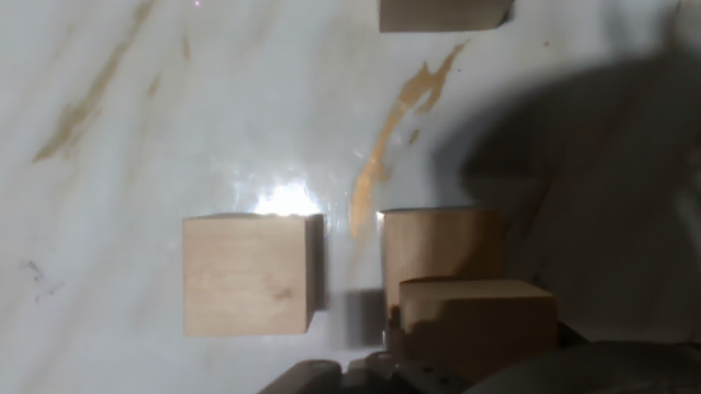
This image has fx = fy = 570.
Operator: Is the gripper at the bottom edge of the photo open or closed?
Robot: It cannot be clearly determined
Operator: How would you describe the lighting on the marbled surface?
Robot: A bright glare reflects off the surface near the left block, while a dark shadow covers much of the right side.
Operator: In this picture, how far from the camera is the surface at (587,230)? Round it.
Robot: 28 centimeters
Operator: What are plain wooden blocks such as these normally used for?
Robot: Stacking and building
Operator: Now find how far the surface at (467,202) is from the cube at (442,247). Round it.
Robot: 6 centimeters
